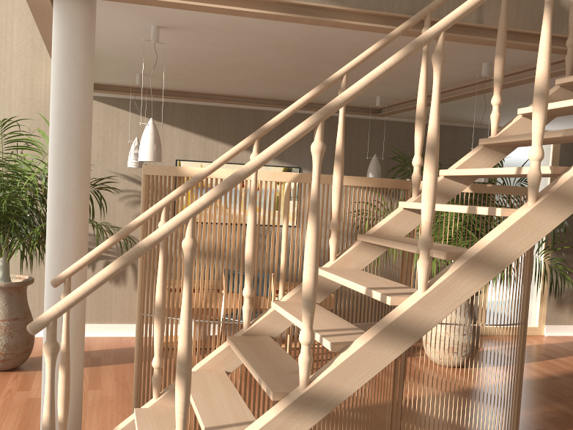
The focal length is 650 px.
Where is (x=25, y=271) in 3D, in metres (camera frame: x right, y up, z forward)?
(-2.53, -0.55, 6.19)

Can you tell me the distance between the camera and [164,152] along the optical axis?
650cm

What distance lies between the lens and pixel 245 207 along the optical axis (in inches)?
129

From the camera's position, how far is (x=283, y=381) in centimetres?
239

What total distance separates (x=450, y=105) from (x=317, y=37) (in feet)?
7.97

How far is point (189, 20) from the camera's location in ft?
12.1

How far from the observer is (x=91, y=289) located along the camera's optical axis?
200cm

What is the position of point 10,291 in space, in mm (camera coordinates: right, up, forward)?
(-2156, -595, 4982)

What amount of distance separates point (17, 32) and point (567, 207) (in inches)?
211

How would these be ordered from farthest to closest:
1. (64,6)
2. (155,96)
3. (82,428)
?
(155,96) > (82,428) > (64,6)

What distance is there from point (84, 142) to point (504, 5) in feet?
7.30

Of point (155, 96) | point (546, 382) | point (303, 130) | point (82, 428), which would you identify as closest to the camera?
point (303, 130)

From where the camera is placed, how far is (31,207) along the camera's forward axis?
16.6ft

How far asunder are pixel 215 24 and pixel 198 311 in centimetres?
312

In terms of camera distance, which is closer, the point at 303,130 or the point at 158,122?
the point at 303,130

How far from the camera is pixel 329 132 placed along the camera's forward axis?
697 cm

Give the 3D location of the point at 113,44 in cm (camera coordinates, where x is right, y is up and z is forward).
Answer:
(-118, 116, 441)

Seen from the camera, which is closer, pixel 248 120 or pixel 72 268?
pixel 72 268

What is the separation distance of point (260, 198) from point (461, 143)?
4685 millimetres

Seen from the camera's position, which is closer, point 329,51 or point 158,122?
point 329,51

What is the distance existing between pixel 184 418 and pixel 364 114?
529 cm

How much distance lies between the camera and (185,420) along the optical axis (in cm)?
211

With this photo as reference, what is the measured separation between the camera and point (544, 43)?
94.6 inches
